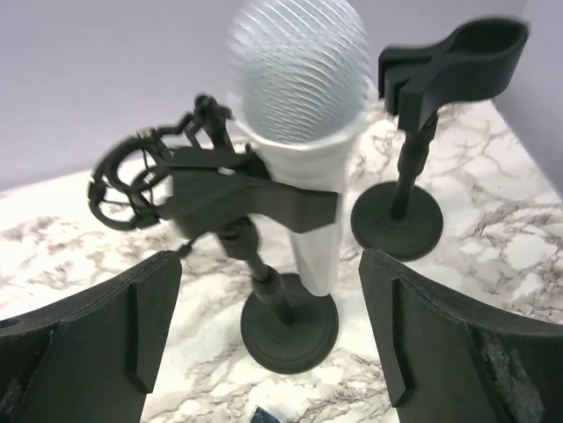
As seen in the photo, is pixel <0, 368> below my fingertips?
yes
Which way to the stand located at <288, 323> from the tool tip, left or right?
right
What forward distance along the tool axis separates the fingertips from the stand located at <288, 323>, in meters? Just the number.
0.068
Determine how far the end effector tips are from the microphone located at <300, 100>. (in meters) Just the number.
0.066
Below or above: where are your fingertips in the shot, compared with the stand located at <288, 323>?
above
